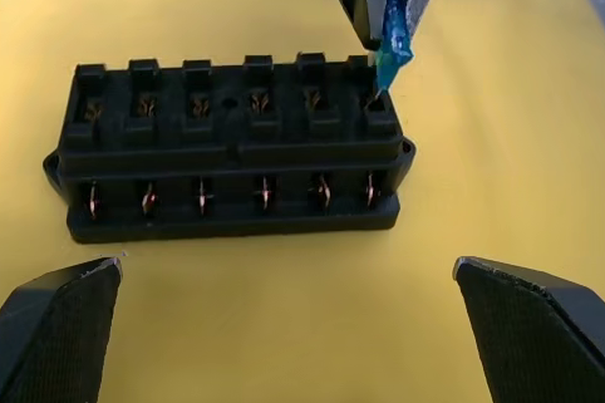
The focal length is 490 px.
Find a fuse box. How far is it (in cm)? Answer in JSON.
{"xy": [230, 150], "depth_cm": 12.9}
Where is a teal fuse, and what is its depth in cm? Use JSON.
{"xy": [389, 53], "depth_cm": 11.0}
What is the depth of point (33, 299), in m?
0.073
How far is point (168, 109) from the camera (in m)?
0.135
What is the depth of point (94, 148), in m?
0.127
